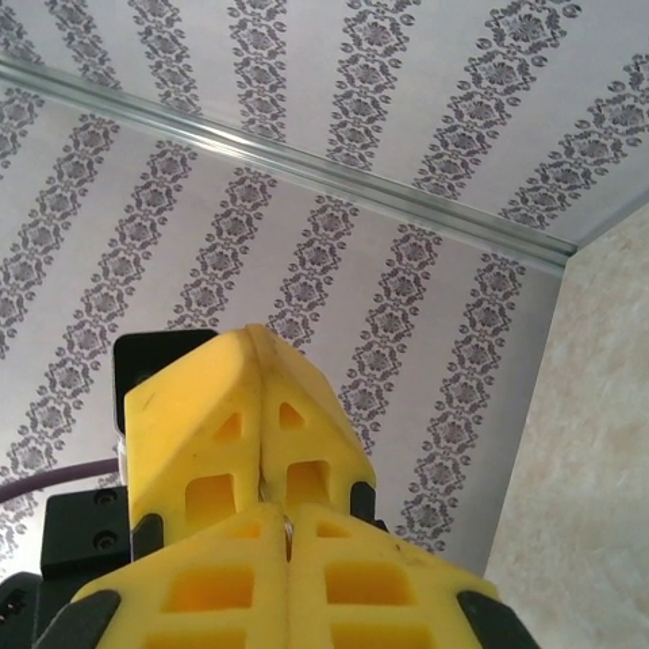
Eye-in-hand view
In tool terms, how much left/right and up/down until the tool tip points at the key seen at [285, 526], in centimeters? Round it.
left 0 and up 1
